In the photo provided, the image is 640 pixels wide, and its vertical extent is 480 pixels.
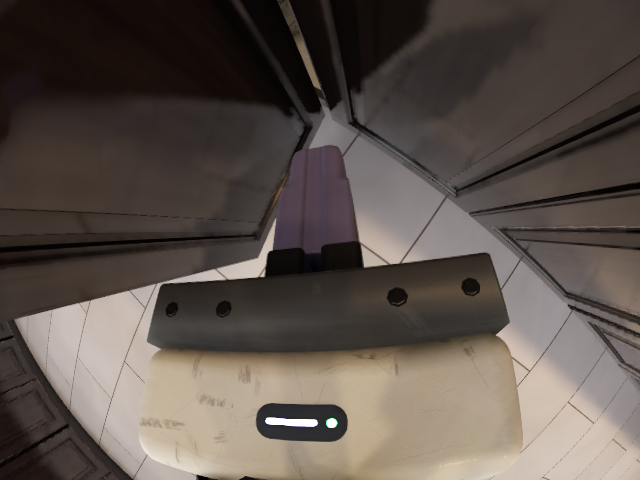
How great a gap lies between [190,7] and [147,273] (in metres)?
0.291

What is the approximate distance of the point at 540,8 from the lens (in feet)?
0.301

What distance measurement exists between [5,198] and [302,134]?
57.1cm

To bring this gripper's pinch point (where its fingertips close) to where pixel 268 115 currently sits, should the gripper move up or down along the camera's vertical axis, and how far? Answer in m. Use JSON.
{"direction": "up", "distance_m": 0.165}

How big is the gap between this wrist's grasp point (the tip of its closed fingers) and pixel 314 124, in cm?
54.2

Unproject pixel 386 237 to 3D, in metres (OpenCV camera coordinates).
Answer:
(0.173, -0.006, 0.728)

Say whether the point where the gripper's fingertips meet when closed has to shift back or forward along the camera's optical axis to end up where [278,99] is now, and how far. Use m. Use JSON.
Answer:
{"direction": "forward", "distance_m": 0.291}

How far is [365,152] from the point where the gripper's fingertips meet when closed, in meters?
0.645

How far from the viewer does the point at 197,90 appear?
0.244 meters

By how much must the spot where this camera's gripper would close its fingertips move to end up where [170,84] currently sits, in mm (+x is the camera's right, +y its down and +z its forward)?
(-137, -113, 79)

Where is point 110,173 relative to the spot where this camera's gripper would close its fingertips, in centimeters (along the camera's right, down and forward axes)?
(-18.0, -2.9, 6.5)

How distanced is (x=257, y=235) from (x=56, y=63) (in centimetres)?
54.5

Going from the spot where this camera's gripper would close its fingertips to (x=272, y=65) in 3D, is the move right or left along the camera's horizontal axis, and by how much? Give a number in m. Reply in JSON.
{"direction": "left", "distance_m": 0.069}

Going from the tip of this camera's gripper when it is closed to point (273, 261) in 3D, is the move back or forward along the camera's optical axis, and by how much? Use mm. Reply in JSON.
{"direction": "back", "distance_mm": 47}

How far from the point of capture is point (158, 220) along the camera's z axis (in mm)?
291

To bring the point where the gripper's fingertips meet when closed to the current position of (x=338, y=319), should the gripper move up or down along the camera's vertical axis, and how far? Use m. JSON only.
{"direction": "down", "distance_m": 0.045}

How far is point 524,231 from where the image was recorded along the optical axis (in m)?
0.446

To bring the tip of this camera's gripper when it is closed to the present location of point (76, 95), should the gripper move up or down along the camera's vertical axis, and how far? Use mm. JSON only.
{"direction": "up", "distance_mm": 72}

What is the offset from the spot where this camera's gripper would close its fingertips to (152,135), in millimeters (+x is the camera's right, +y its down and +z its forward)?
(-157, -69, 92)

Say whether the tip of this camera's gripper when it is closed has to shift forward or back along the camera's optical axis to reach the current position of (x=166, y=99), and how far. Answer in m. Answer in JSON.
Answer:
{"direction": "forward", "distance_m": 0.085}
